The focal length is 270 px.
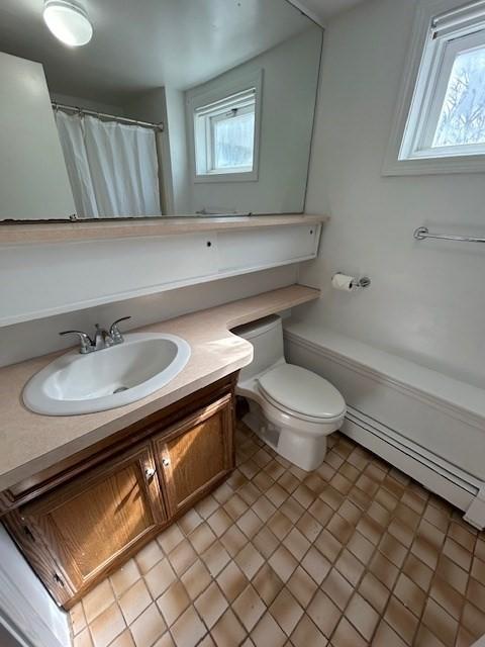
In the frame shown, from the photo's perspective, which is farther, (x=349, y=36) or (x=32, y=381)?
(x=349, y=36)

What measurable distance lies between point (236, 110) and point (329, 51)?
0.58 meters

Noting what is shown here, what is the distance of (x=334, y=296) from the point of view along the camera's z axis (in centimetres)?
171

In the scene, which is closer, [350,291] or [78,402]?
[78,402]

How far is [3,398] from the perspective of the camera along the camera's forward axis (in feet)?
2.57

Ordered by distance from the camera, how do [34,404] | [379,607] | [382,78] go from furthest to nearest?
[382,78]
[379,607]
[34,404]

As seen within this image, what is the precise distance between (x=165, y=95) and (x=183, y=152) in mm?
196

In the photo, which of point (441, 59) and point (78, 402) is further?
point (441, 59)

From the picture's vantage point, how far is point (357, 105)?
1.33 m

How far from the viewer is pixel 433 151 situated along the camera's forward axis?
48.1 inches

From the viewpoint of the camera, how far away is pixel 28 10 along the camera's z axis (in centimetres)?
73

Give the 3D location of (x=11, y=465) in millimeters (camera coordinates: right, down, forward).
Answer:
(-511, 314, 590)

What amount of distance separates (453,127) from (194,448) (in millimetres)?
1785

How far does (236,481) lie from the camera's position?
4.63 ft

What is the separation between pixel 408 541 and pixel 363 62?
7.26 ft

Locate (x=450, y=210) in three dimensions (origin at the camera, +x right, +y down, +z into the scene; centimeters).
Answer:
(92, -50, 118)

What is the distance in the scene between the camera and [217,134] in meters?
1.32

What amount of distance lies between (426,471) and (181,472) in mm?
1202

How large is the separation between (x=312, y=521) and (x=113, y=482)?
0.93 metres

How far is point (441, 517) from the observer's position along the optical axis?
1.27m

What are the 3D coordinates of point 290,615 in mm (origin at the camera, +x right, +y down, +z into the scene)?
(173, 1051, 962)

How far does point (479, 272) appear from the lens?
3.84 feet

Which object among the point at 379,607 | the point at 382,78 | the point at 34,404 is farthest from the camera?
the point at 382,78
